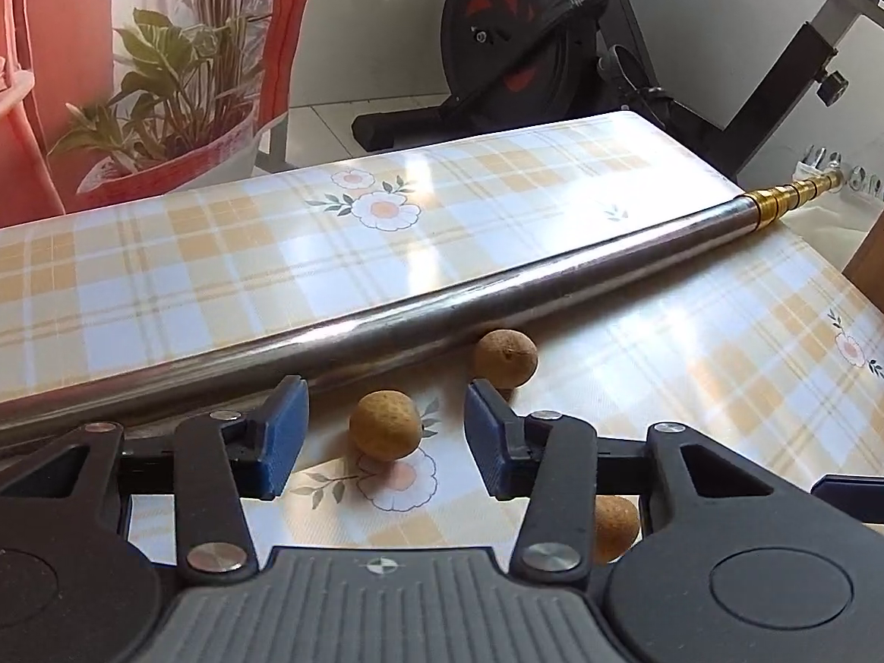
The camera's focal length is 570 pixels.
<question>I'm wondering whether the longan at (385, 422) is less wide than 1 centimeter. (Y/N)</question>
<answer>N</answer>
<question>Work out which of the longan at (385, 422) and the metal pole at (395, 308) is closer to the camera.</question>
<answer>the longan</answer>
